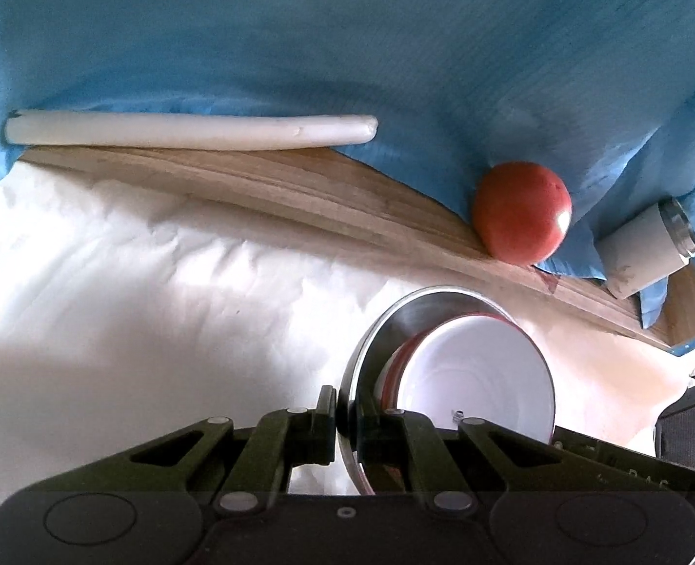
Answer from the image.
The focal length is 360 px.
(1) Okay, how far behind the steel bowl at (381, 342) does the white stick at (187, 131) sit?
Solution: The depth gap between the steel bowl at (381, 342) and the farther white stick at (187, 131) is 1.0 inches.
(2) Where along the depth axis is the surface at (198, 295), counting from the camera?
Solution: The range from the camera to the surface at (198, 295) is 8.6 inches.
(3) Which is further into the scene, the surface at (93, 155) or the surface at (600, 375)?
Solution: Comparing how far the surface at (93, 155) and the surface at (600, 375) are from the camera, the farther is the surface at (600, 375).
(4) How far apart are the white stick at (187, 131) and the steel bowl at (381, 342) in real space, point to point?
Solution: The estimated distance from the steel bowl at (381, 342) to the white stick at (187, 131) is 5.9 inches.
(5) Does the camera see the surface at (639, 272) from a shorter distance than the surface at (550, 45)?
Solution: No.
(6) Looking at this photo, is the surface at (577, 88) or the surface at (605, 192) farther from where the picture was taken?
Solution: Of the surface at (577, 88) and the surface at (605, 192), the more distant from the viewpoint is the surface at (605, 192).
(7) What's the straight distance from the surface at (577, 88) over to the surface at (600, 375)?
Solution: The actual distance between the surface at (577, 88) and the surface at (600, 375) is close to 12.3 inches.
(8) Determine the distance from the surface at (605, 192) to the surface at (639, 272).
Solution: A string stretched from the surface at (605, 192) to the surface at (639, 272) would measure 3.7 inches.
